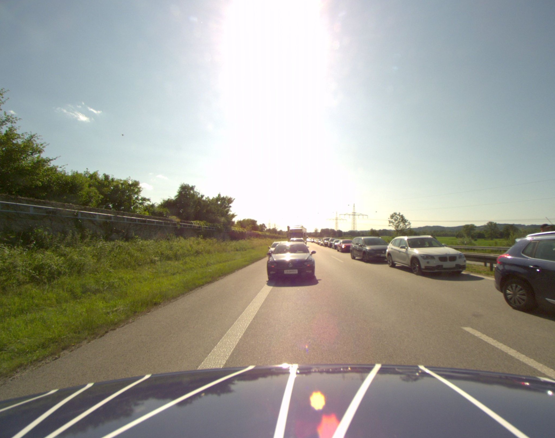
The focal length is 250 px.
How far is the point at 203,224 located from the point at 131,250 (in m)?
11.3

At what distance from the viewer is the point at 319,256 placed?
73.7 feet

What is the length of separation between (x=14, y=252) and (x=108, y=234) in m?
4.09

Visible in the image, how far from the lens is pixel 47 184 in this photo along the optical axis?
10.3 meters

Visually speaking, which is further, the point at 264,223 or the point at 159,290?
the point at 264,223

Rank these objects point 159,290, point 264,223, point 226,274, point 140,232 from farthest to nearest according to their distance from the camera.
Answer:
point 264,223 → point 140,232 → point 226,274 → point 159,290

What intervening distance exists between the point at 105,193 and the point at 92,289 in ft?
25.5

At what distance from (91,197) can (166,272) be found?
4.92m

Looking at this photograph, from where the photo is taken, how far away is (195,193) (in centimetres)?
2427

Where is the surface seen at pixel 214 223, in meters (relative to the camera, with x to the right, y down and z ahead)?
(-7.39, 0.72, 30.23)

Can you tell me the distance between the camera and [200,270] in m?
14.1

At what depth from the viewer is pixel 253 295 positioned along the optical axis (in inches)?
293

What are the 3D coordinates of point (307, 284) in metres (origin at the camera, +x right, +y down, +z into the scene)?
(1.13, 2.40, 8.72)

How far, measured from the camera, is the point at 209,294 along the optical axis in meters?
7.89

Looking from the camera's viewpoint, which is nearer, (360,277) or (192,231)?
(360,277)

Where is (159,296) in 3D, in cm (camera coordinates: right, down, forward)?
(-360, 239, 764)

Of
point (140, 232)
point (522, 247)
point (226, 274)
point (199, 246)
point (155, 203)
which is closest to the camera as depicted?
point (522, 247)

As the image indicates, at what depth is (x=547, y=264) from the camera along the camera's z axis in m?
4.14

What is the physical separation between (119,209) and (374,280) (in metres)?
14.1

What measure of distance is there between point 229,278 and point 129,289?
13.1 ft

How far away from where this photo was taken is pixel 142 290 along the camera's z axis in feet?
27.5

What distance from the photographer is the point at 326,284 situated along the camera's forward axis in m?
8.56

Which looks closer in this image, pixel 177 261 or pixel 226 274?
pixel 226 274
